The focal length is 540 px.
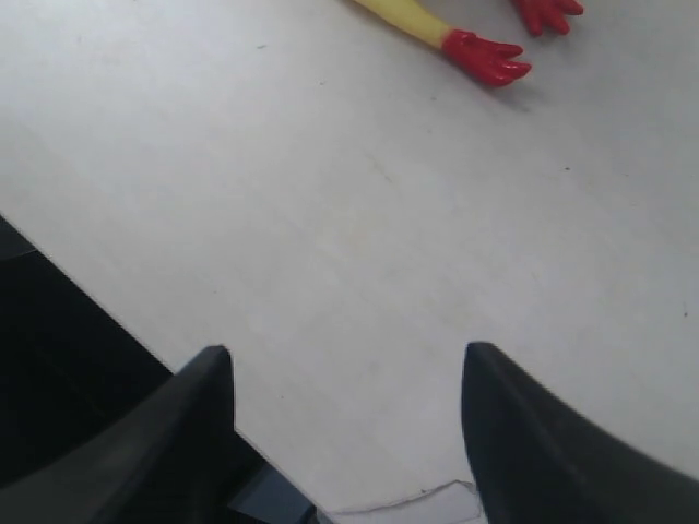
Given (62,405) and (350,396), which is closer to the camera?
(350,396)

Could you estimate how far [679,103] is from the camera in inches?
11.41

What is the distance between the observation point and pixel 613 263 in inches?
11.08

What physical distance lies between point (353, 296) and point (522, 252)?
0.092m

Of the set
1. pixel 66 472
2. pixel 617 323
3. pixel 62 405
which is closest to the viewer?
pixel 66 472

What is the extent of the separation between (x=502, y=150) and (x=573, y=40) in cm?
7.2

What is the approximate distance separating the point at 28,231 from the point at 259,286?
12.9 cm

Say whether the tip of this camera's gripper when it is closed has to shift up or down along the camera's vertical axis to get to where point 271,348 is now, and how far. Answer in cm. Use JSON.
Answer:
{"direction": "down", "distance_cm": 2.6}

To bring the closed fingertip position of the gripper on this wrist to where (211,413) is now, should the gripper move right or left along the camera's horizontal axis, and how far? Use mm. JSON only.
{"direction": "left", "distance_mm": 25}

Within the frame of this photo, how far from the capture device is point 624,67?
293mm

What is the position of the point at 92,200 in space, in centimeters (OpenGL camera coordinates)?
(-13.9, 2.1, -29.5)

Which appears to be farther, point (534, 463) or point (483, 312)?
point (483, 312)

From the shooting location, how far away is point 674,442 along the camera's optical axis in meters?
0.271

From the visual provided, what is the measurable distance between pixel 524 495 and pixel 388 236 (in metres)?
0.207

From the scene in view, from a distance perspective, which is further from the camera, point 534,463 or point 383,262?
point 383,262

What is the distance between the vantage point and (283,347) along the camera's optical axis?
28.2 centimetres

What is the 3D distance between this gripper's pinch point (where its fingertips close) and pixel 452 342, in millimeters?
170

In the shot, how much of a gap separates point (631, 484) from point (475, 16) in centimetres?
28.1

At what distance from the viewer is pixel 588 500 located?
63 millimetres

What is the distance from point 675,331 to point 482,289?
0.324ft

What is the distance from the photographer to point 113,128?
11.80 inches

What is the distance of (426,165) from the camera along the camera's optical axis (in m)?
0.291

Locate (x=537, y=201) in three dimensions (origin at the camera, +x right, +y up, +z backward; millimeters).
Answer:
(101, 20, -287)

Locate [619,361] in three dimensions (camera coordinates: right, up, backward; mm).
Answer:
(138, -62, -276)

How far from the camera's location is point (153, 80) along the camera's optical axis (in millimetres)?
302

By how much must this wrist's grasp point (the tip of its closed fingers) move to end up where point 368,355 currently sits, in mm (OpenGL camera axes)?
(11, -29, -160)

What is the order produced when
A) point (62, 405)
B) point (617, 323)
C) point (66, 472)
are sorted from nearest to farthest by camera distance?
point (66, 472), point (617, 323), point (62, 405)
